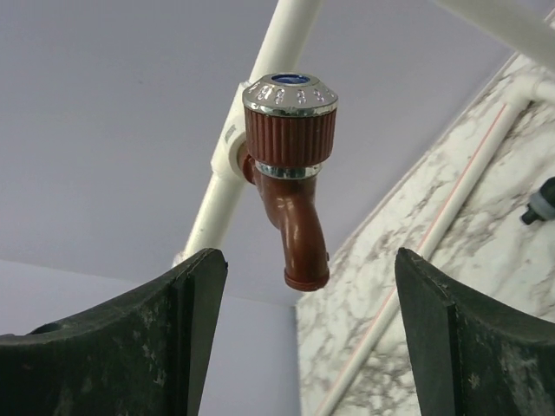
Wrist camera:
Q1. Is the copper faucet located at <290, 104> left or right of the gripper, and by how much?
A1. Left 0.6 cm

Q2. How far ahead of your fingertips is the copper faucet located at <290, 104>, counting only the way the gripper faces?
A2. About 3.6 cm

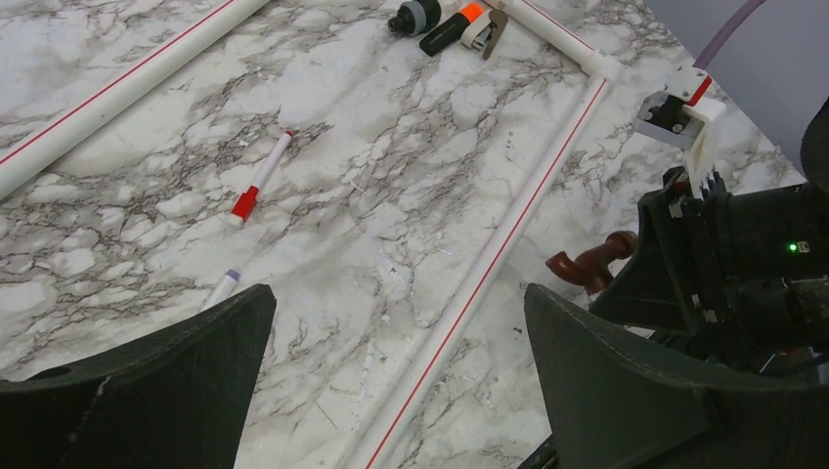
Q3. Is the white pipe located at <35, 151> left or right of the gripper, and by how much?
A3. Left 31.2 cm

Q4. How far ahead of your fingertips is the white pipe located at <35, 151>, counting only the way the gripper faces?
A4. About 20.3 cm

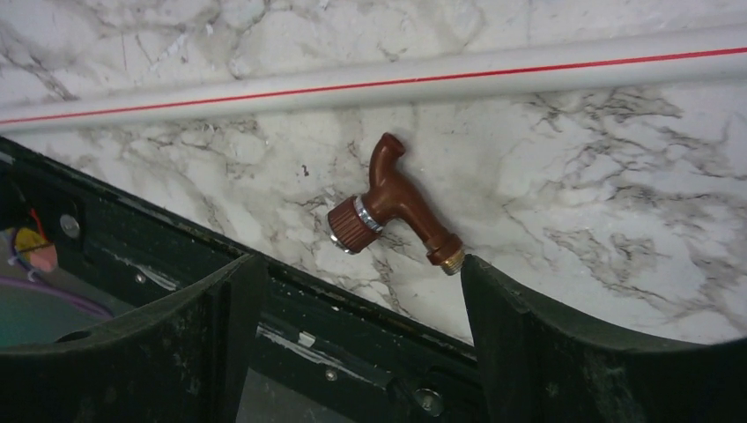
Q5. Is the copper-brown faucet located at <393, 200> left or right of the gripper, and by how much?
A5. Right 1.8 cm

Q6. How far ahead of your fingertips is the white pipe located at <698, 55>, counting only the way the gripper faces?
A6. About 10.1 cm

